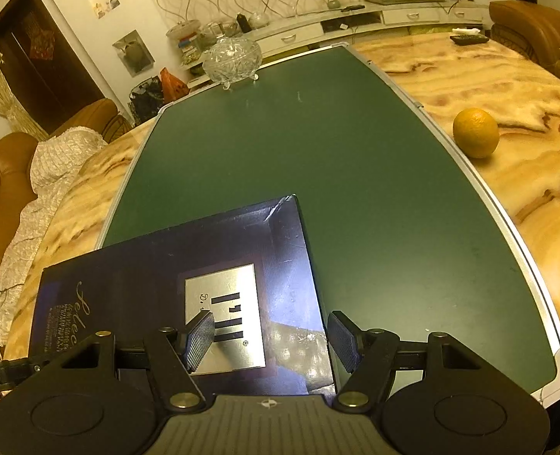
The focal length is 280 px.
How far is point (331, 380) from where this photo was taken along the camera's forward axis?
11.2cm

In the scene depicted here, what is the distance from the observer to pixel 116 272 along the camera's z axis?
177 millimetres

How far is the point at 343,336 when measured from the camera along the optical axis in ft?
0.348

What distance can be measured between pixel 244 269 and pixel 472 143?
0.304 metres

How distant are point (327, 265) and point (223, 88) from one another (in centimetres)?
61.6

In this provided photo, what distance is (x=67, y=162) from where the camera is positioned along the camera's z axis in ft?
3.745

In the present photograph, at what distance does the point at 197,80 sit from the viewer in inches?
69.47

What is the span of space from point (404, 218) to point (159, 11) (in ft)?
7.386

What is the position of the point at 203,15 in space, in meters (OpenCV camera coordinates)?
(-0.536, -1.579, 1.655)

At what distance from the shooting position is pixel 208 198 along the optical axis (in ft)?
1.297

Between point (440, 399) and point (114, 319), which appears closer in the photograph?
point (440, 399)

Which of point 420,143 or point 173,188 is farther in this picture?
point 173,188

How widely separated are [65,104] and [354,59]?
2.633 m

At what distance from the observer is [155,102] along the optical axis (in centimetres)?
188.9

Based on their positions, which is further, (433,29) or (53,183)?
(433,29)

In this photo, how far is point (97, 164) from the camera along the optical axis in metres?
0.746

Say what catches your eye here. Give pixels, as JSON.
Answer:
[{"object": "marble table", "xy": [504, 97]}]

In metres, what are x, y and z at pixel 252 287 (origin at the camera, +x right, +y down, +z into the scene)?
(-0.015, 0.032, 0.149)
